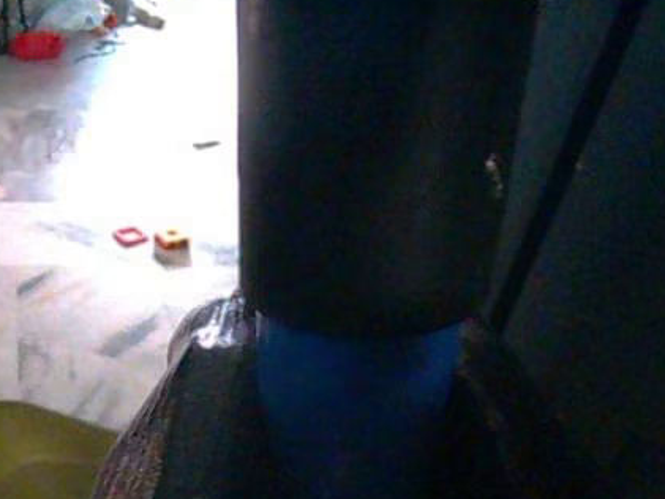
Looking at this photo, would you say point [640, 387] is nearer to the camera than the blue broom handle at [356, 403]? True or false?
false
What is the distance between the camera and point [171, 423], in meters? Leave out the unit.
0.059
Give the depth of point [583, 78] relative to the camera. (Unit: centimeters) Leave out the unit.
43.1
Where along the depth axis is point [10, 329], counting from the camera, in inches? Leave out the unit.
47.9
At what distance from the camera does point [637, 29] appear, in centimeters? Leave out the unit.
40.9
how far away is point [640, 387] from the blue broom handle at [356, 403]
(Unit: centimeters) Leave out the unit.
48.7
